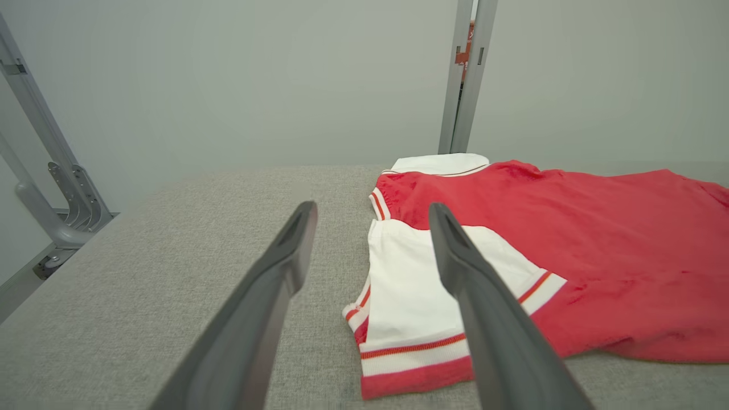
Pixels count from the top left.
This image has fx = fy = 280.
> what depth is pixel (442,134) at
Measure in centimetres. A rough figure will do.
~70cm
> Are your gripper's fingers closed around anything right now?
No, my two fingers are apart and not holding anything.
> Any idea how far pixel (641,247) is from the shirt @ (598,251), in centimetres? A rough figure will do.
~4cm
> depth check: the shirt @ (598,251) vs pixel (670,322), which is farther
The shirt @ (598,251)
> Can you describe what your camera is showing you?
I see a red and white garment with striped trim lying on a grey, speckled surface. My two grey gripper fingers reach in from the bottom of the view. Behind the surface are pale panels and metal framework.
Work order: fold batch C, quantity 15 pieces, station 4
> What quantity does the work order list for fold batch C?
The work order lists 15 pieces for fold batch C.
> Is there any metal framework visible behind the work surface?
Yes, there is.
